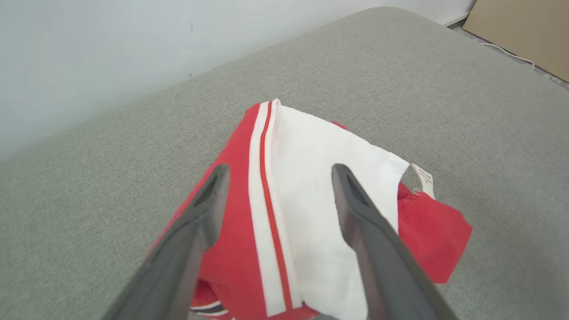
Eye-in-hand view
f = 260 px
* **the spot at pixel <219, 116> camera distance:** 294 mm
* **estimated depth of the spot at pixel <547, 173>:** 286 mm
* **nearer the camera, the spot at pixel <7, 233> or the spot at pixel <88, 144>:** The spot at pixel <7, 233>
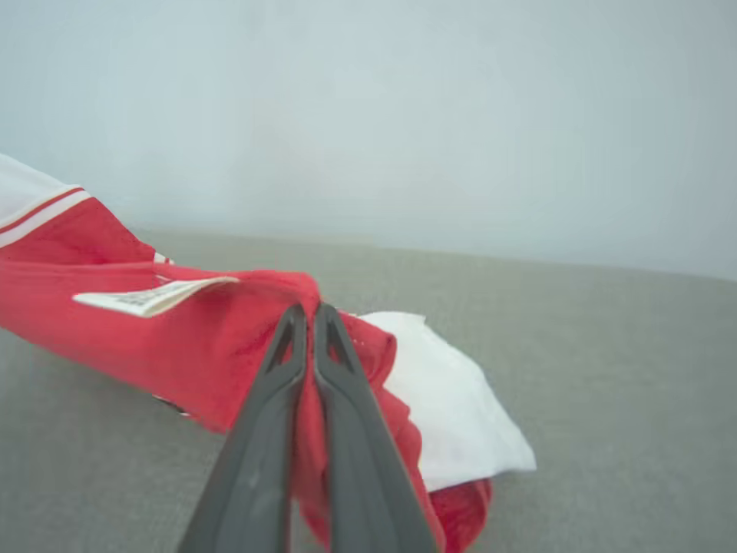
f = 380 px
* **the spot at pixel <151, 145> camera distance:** 536 mm
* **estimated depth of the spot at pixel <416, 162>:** 499 mm
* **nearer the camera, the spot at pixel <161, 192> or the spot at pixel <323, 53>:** The spot at pixel <323, 53>
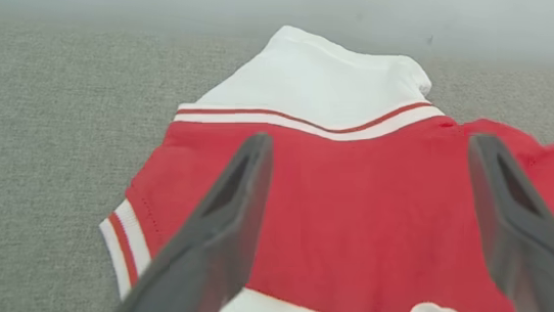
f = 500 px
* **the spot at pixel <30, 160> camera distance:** 247 mm
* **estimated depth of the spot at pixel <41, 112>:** 267 mm
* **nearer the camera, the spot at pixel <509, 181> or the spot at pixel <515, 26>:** The spot at pixel <509, 181>
